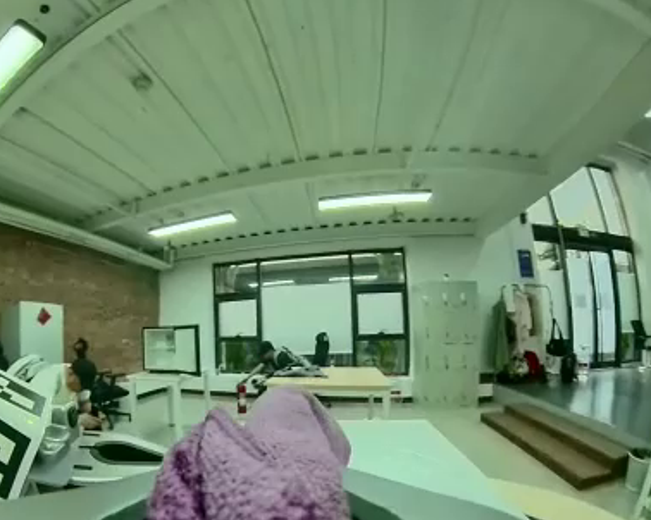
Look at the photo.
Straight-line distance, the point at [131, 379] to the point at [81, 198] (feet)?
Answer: 8.0
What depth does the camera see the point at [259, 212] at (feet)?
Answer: 12.6
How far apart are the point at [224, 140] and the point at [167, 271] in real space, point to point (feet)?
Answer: 11.7
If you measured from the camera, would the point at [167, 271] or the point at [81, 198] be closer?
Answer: point at [81, 198]
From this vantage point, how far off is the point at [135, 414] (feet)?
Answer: 5.8
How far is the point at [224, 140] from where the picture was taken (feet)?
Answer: 7.5
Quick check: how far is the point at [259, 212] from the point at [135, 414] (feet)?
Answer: 10.2
